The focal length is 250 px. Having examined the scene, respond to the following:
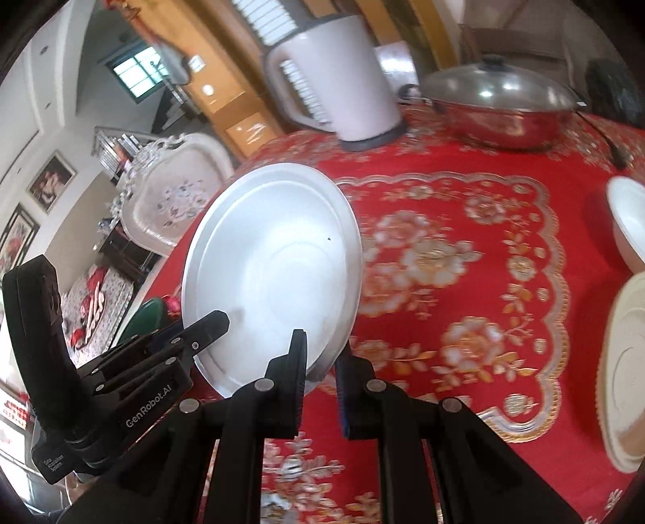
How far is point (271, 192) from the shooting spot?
0.165 m

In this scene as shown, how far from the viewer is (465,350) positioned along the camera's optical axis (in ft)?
0.517

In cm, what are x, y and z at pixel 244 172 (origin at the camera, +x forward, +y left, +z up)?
(61.7, 20.6, 27.4)

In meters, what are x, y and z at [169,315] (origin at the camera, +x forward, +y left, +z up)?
(0.269, 0.189, -0.053)

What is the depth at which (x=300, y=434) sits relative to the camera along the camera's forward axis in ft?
0.580

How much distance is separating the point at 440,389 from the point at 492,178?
0.793ft

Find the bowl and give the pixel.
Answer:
(629, 225)

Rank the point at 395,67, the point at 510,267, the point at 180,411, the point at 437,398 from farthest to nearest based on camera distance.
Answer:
the point at 395,67, the point at 510,267, the point at 437,398, the point at 180,411

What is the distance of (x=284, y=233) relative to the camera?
17.5 cm

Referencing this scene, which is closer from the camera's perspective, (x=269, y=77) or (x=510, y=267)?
(x=510, y=267)

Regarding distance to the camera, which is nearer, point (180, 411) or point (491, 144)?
point (180, 411)

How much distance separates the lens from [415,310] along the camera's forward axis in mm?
196

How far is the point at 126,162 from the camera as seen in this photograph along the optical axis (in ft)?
6.751

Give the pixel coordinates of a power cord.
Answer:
[605, 136]

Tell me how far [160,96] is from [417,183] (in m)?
5.074

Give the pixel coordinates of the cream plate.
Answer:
(624,375)

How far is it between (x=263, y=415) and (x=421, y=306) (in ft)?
0.536

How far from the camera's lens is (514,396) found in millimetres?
118

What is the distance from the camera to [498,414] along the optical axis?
117 mm

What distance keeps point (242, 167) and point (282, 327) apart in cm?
63.1
